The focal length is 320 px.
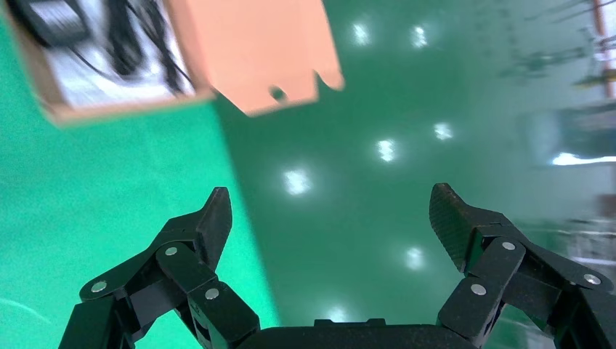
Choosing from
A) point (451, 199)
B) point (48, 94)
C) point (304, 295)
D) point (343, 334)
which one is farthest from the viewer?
point (304, 295)

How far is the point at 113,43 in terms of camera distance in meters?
0.394

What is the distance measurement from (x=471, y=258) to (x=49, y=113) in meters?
0.436

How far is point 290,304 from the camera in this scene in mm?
530

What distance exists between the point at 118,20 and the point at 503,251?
48.3cm

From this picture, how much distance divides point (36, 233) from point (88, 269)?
65 mm

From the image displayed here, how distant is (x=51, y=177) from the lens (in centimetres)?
35.0

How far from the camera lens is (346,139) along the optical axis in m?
0.625

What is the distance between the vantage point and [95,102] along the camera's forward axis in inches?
14.88

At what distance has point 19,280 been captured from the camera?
1.069ft

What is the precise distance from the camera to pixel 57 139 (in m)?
0.357

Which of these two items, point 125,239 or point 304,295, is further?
point 304,295

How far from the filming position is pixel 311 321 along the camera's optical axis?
1.809 ft

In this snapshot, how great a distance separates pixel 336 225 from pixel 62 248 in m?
0.417

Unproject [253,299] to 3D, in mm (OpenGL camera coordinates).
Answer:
(-88, -187, -487)

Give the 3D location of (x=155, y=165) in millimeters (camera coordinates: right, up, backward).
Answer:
(-205, 17, -420)

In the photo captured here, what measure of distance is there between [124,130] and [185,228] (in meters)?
0.353

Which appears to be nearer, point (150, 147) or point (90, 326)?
point (90, 326)

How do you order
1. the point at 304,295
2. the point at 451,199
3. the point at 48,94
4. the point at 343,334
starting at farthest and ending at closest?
the point at 304,295 > the point at 48,94 > the point at 451,199 > the point at 343,334

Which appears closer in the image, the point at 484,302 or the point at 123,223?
the point at 484,302

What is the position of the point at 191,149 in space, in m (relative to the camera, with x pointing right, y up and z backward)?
(-0.169, 0.041, -0.451)

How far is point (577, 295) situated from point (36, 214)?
0.447 meters

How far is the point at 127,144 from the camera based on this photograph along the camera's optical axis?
0.401m
